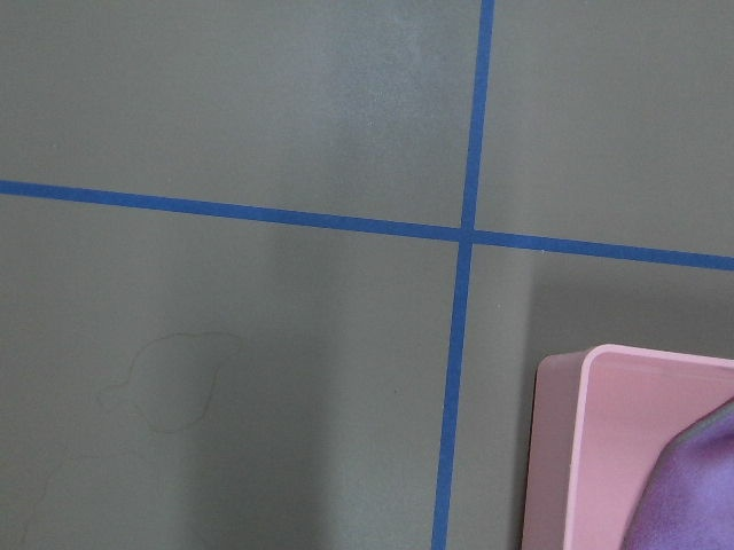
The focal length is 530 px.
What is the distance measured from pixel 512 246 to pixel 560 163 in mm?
75

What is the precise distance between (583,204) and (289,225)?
219 mm

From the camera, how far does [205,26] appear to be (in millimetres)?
407

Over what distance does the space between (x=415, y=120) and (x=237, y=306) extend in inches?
7.54

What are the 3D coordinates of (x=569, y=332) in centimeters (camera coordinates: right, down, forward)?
(14.7, 4.3, 38.4)

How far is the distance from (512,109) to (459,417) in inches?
9.19

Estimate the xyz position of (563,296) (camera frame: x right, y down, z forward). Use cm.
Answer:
(14.4, 1.7, 38.7)

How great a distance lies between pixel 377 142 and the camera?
398mm

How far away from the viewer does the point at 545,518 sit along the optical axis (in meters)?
0.320

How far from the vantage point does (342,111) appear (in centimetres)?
40.0

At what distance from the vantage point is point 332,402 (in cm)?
37.6

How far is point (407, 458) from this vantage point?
1.222 feet

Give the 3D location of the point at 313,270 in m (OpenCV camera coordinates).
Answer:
(-0.039, -0.002, 0.387)

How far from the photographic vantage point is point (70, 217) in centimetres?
38.8

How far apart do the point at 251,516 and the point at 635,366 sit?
0.291 metres

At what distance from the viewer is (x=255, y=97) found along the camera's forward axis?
40.1cm

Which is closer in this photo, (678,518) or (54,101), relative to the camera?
(678,518)

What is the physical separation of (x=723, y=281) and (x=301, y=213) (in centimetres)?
31.6

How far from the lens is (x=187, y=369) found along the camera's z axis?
0.376 metres

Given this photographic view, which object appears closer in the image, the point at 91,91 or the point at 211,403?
the point at 211,403
